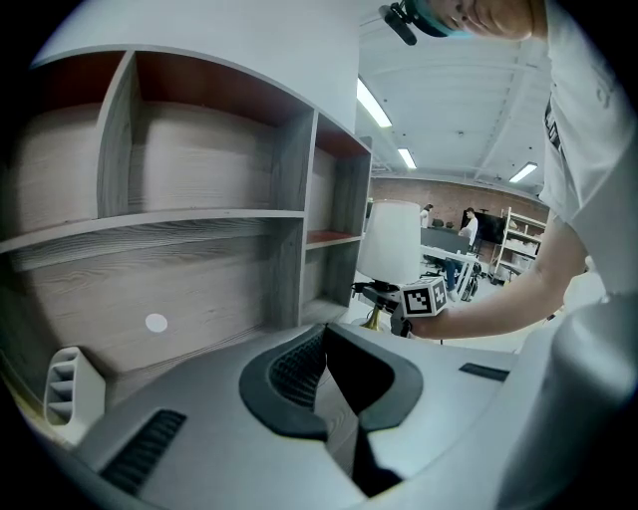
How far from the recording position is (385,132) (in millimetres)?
2359

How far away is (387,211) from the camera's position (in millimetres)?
305

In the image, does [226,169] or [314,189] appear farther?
[314,189]

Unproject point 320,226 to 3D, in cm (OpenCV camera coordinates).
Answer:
(-0.2, -9.0, 52.9)

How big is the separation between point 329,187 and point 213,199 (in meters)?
0.375

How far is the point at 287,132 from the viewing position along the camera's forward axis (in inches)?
11.28

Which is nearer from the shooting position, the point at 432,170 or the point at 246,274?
the point at 246,274

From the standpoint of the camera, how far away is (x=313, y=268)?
56.1 cm

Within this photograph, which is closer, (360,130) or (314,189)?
(314,189)

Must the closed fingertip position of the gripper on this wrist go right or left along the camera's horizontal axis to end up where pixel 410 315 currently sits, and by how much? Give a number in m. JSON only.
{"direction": "right", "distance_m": 0.179}

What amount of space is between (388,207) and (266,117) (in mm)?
337

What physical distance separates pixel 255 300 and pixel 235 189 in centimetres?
29.4

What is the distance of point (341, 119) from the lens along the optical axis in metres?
0.460

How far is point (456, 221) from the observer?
11.080 ft

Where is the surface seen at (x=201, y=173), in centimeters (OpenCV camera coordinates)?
(-23.2, -15.2, 22.9)

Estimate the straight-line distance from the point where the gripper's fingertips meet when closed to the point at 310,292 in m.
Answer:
0.489

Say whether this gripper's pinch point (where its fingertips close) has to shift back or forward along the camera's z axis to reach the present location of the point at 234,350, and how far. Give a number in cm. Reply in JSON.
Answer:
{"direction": "back", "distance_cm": 4.3}

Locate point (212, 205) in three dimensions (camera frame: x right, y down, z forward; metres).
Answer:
(-0.221, -0.095, 0.263)

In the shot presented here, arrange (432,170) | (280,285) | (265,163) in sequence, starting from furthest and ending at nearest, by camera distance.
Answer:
(432,170) → (280,285) → (265,163)

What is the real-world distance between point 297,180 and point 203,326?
40.5 centimetres

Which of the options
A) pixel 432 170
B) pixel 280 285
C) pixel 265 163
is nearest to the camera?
pixel 265 163

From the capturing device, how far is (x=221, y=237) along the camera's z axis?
11.39 inches

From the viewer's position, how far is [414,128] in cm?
210.8

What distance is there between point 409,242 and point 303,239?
0.741 feet

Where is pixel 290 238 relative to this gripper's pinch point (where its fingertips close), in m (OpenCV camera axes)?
(-0.075, -0.083, 0.217)

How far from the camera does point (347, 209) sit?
517mm

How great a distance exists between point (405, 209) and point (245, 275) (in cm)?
40.3
